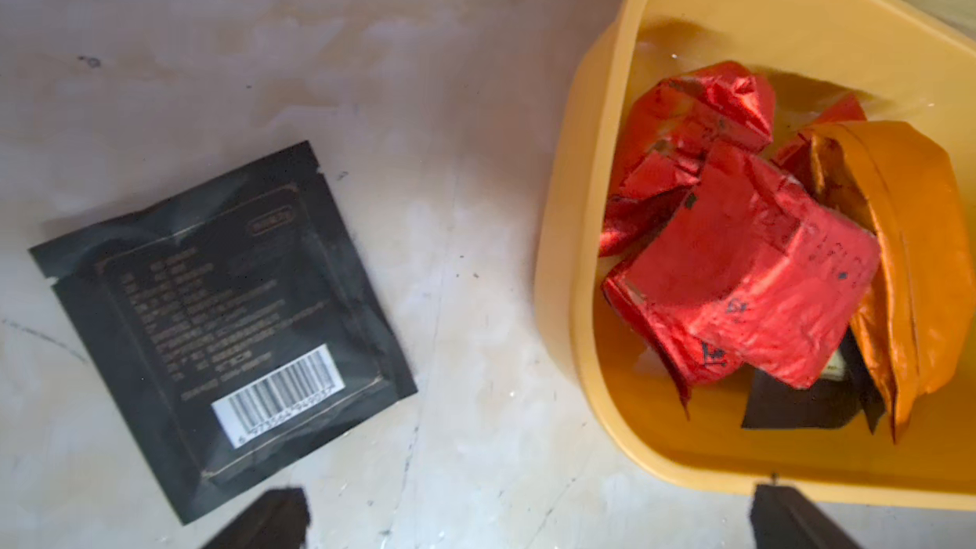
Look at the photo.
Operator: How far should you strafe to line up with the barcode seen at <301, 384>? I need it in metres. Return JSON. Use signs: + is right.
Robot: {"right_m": -0.072}
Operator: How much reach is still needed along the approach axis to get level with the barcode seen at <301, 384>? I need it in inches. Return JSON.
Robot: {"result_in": 2.7}
